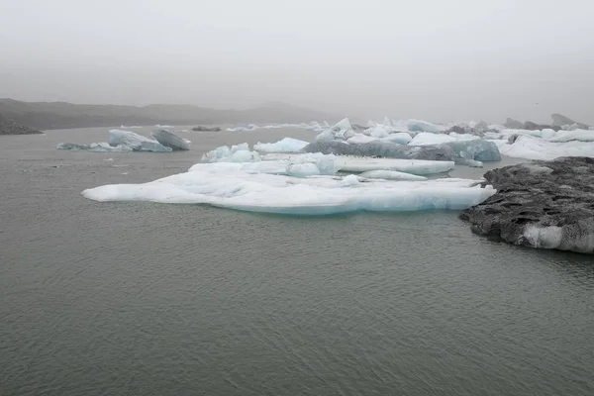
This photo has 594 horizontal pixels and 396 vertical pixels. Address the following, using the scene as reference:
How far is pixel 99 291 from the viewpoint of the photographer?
9320 mm

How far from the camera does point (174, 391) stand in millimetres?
6191

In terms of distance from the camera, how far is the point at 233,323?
8109mm

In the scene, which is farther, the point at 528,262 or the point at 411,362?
the point at 528,262

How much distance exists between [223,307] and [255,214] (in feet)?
24.2

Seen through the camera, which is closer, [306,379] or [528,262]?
[306,379]

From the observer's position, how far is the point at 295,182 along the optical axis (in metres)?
19.5

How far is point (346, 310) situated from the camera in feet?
28.5

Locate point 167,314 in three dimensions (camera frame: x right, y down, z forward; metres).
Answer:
(-2.36, 2.13, 8.41)

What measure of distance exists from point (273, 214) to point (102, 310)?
8.11 m

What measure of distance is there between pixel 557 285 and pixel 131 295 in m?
9.17

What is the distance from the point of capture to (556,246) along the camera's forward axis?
1257 centimetres

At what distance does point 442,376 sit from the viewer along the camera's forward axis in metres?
6.65

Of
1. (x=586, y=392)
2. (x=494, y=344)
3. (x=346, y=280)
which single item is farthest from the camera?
(x=346, y=280)

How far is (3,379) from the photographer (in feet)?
20.8

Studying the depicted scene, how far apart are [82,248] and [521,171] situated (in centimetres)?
1574

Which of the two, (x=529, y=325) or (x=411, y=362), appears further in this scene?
(x=529, y=325)

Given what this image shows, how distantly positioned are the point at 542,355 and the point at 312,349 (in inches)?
143

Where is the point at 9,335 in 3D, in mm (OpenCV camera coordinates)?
(-4723, 2252, 7555)

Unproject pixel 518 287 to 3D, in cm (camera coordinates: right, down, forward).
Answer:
(485, 196, 1008)

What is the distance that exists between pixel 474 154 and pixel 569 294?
23.9m

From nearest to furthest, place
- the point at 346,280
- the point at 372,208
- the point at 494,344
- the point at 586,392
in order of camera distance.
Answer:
the point at 586,392 < the point at 494,344 < the point at 346,280 < the point at 372,208

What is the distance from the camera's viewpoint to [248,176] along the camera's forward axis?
20516 millimetres
